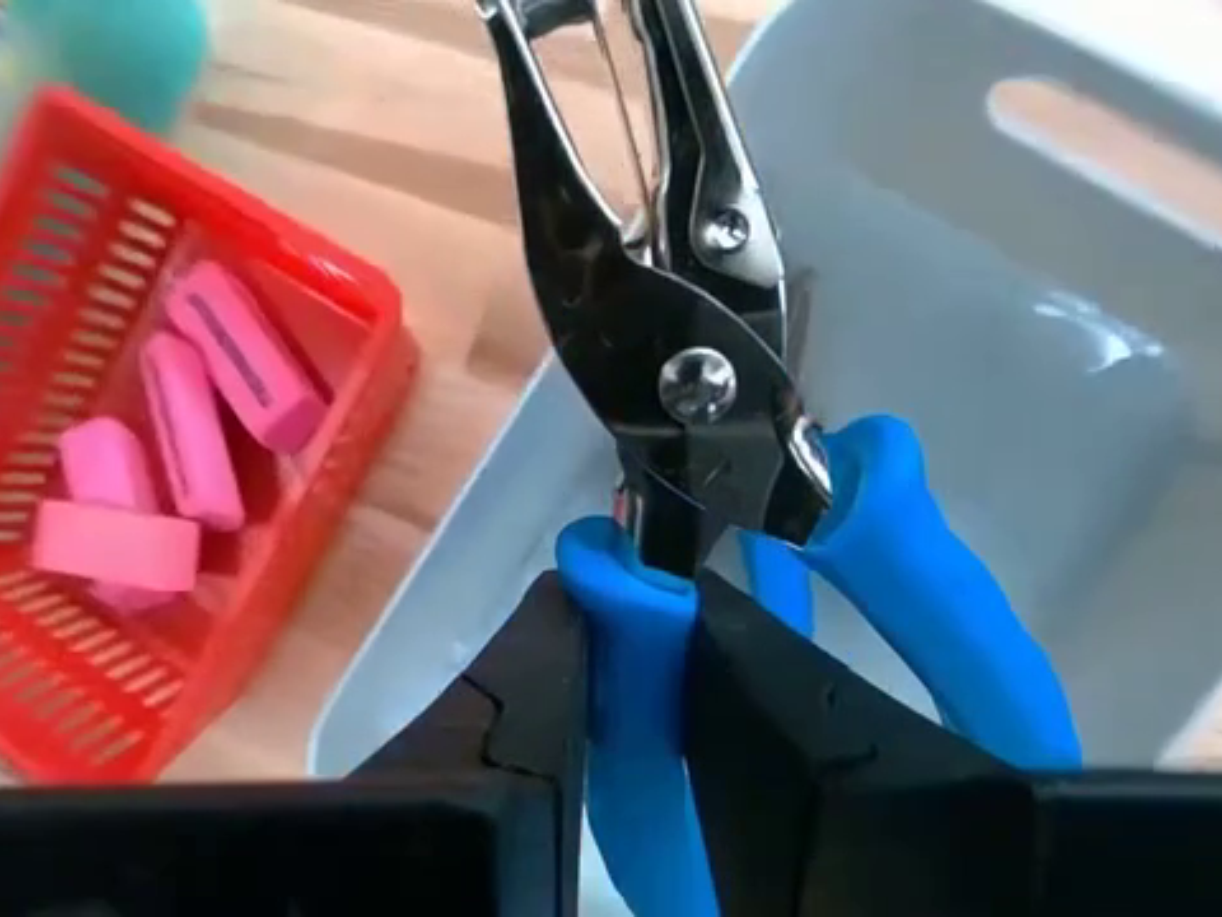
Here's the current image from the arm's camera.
[request] Which of the pink eraser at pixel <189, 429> or the handle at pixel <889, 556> does not have the other one to its left, from the camera's view?
[reply] The pink eraser
[request] From the camera's view, would pushing the handle on its left side make it slide toward the pink eraser?
[reply] No
[request] If the red basket at pixel <80, 686> were knocked straight sideways toward the farther of the photo's left and right edges, which edge would it head for, right or left?
[reply] Right
[request] Cutting a taut straight cable from the camera to each object, which object, the pink eraser or the handle, gets the shorter cable?
[reply] The handle
